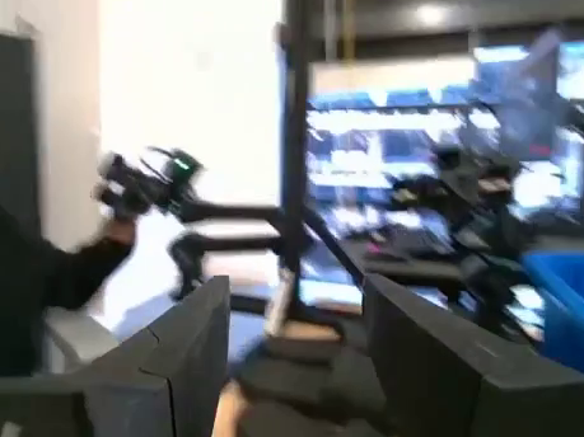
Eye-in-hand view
- What's the camera depth reading for the table seen at (x=290, y=385)?
a) 106cm b) 13cm c) 26cm d) 52cm
- d
- What's the camera depth reading for the surface at (x=52, y=97)?
a) 113cm b) 160cm c) 226cm d) 320cm
- c
- What's the camera depth reading for the surface at (x=556, y=121)?
a) 33cm b) 107cm c) 49cm d) 72cm
- b
- What's the camera depth reading for the surface at (x=125, y=144)?
a) 164cm b) 99cm c) 60cm d) 270cm
- d
- What's the camera depth reading for the surface at (x=300, y=283)?
a) 83cm b) 50cm c) 30cm
- a
- What's the camera depth reading for the surface at (x=391, y=24)?
a) 514cm b) 317cm
- b
- Which one's further back, the surface at (x=241, y=18) or the surface at (x=468, y=48)?
a) the surface at (x=241, y=18) b) the surface at (x=468, y=48)
- b
- Give an estimate of the distance between the table seen at (x=290, y=385) and the surface at (x=52, y=97).
a) 240cm b) 386cm c) 149cm d) 92cm
- a
